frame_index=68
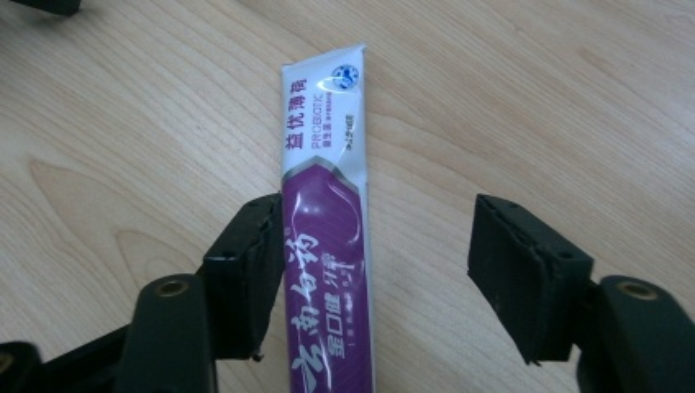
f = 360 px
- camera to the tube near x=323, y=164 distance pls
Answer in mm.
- About 146 millimetres
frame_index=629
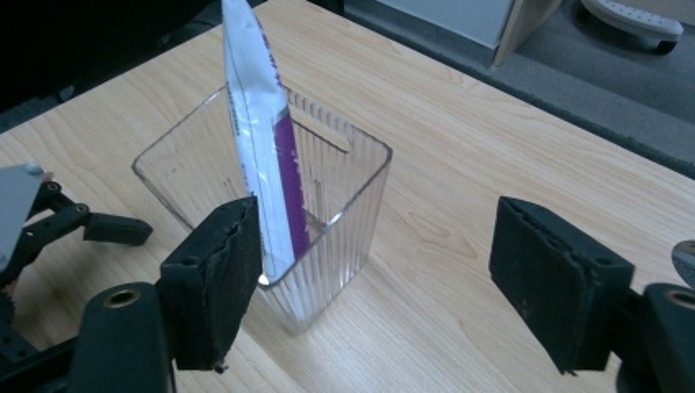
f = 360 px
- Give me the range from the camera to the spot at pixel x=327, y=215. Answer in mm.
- About 269 millimetres
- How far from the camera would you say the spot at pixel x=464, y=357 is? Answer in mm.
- About 227 millimetres
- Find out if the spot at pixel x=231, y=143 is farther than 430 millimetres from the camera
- No
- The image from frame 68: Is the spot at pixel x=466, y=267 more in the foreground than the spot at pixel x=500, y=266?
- No
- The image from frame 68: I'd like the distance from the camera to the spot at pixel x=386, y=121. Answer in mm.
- About 178 millimetres
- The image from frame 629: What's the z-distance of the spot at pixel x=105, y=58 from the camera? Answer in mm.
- About 1315 millimetres
